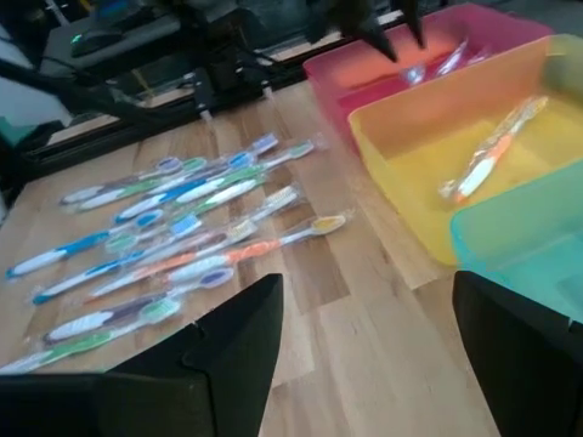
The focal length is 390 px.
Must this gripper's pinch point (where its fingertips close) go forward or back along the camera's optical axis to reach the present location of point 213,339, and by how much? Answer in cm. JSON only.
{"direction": "back", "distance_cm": 3.8}

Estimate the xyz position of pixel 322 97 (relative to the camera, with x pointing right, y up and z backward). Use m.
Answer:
(0.041, 0.157, -0.509)

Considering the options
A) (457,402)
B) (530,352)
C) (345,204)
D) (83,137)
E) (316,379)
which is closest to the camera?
(530,352)

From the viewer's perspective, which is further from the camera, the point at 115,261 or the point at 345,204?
the point at 115,261

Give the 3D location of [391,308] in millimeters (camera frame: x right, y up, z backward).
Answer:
(75, -67, -286)

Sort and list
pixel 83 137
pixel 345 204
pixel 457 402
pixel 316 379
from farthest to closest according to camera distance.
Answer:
1. pixel 83 137
2. pixel 345 204
3. pixel 316 379
4. pixel 457 402

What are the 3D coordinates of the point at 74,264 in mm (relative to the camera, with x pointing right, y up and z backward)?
(-233, -49, -456)

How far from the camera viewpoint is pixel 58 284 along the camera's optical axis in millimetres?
432

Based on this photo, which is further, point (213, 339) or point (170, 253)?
point (170, 253)

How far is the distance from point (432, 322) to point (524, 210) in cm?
10.1

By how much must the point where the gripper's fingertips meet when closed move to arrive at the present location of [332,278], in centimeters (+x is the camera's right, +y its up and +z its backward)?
(1.1, -3.2, -22.0)

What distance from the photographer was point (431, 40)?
553mm

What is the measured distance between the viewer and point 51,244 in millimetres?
503

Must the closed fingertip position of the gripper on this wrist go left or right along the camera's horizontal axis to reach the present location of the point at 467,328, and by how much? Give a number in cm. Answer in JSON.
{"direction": "right", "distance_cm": 2.0}

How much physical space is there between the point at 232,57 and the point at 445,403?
1.909ft

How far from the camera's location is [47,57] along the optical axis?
104.0 cm

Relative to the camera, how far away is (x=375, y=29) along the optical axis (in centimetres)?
44.6

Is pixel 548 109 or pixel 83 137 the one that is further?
pixel 83 137

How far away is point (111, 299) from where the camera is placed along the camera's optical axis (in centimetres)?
39.4

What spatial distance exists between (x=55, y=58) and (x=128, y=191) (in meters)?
0.68

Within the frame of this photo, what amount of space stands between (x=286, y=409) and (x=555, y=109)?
397 mm

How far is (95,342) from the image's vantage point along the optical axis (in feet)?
1.17

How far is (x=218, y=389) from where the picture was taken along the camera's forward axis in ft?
0.21

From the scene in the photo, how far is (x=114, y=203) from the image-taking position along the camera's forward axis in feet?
1.75

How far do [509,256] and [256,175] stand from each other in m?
0.30

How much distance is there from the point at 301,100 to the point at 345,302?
1.267 ft

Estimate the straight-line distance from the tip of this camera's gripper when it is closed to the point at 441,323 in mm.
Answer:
186
